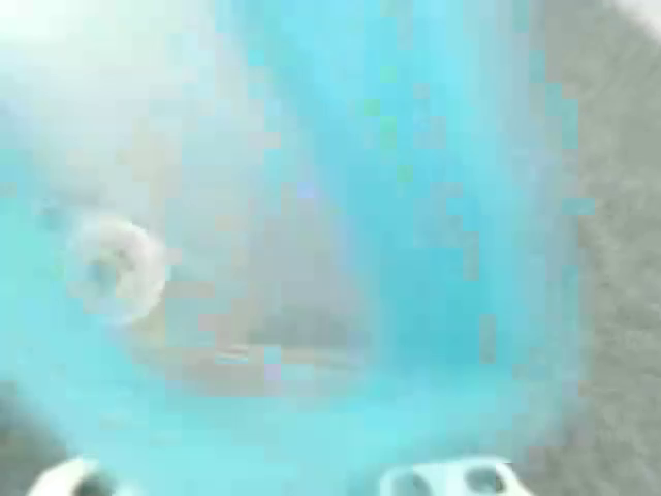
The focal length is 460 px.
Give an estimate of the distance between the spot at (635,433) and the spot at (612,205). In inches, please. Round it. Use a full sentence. In the real scene, the spot at (635,433) and the spot at (612,205) are separated by 5 in, point to point.
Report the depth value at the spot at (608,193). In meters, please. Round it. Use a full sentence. In camera coordinates, the spot at (608,193) has a depth of 0.29 m.
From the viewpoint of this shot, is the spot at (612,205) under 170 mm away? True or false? false
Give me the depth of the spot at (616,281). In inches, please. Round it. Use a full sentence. The camera is separated from the spot at (616,281) by 11 in.
